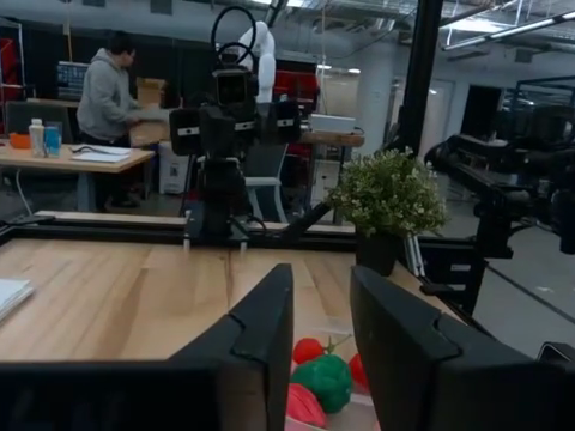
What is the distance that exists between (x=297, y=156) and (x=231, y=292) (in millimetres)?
3253

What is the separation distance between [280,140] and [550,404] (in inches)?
22.61

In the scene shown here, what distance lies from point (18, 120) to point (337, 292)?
330.7cm

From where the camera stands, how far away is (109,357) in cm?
41.0

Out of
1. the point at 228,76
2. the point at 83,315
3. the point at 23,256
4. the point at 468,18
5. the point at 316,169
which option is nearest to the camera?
the point at 83,315

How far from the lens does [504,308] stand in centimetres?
259.1

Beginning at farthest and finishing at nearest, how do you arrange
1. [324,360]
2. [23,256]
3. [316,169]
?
[316,169]
[23,256]
[324,360]

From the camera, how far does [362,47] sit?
4971mm

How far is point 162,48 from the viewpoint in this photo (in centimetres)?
449.5

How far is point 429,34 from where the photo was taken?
28.51 inches

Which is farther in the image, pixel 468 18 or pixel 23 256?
pixel 468 18

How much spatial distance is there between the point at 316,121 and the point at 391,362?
267.1 centimetres

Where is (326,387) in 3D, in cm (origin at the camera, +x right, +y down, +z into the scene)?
(3.3, 14.9, 33.2)

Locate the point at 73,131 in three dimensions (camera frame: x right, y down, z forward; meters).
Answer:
(-1.762, -0.695, 3.174)

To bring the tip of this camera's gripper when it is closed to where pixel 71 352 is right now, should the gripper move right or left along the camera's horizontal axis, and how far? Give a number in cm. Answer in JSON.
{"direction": "left", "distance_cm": 24.2}

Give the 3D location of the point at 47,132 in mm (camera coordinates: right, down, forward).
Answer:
(-1370, -474, 2194)

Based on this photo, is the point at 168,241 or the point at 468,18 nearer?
the point at 168,241

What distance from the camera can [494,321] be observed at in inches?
94.87

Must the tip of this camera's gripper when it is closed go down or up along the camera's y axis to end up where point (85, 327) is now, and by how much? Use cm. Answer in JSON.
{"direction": "down", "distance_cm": 11.4}

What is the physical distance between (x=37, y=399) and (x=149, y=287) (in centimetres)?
57.5

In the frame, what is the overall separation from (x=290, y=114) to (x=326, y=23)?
16.022 ft

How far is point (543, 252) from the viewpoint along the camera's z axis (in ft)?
12.88

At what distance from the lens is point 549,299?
277.9cm

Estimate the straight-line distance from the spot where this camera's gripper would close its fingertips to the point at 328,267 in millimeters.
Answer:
625

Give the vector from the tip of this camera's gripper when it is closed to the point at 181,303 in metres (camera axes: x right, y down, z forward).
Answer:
(-0.158, 0.103, 0.429)

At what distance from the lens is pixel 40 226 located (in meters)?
0.74

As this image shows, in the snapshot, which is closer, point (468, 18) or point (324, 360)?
point (324, 360)
